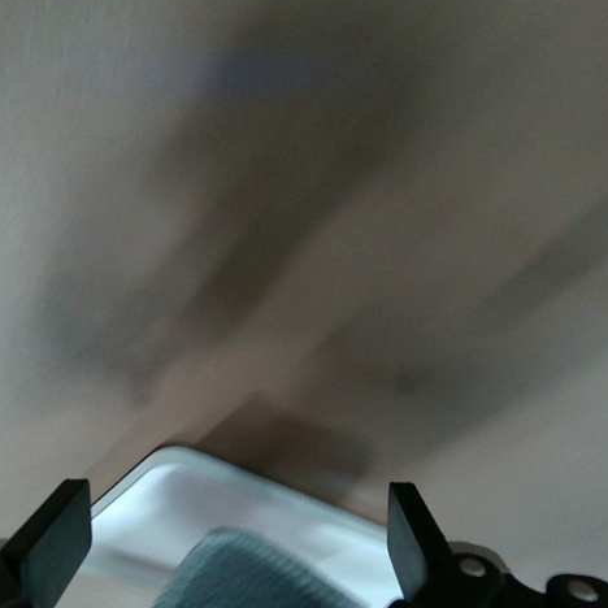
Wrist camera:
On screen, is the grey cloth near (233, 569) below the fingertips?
Yes.

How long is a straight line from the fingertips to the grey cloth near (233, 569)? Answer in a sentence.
The gap between the jaw tips and the grey cloth near (233, 569) is about 2.4 centimetres.

